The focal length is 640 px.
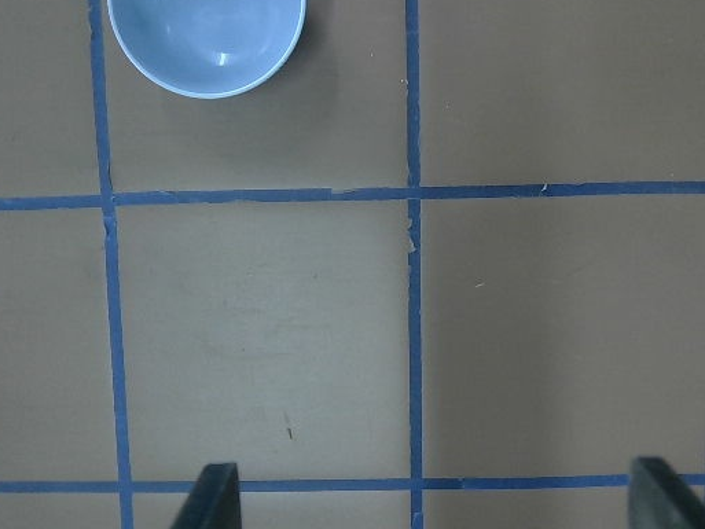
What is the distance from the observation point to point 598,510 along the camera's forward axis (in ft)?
1.71

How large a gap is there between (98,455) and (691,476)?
0.49 m

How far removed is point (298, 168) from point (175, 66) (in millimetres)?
116

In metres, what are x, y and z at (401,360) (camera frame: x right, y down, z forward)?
(0.040, 0.077, 0.514)

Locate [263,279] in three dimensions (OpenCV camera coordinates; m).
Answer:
(-0.071, 0.012, 0.511)

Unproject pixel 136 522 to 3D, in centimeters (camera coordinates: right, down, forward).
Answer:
(-18.0, 21.6, 54.6)

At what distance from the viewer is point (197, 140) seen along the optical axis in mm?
498

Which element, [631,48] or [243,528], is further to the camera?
[243,528]

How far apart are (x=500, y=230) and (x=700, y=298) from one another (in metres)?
0.17

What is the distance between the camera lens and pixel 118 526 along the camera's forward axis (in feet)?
1.80

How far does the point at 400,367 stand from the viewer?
515 millimetres

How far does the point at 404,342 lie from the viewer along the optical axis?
1.679 ft

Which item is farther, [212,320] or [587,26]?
[212,320]

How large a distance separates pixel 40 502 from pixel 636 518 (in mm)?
540

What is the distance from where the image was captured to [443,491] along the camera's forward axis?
20.76 inches

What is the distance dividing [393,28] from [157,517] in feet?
1.45

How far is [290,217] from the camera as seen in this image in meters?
0.50

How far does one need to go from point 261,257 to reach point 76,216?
15.0 cm

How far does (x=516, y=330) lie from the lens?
1.656ft

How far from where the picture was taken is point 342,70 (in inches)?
19.06
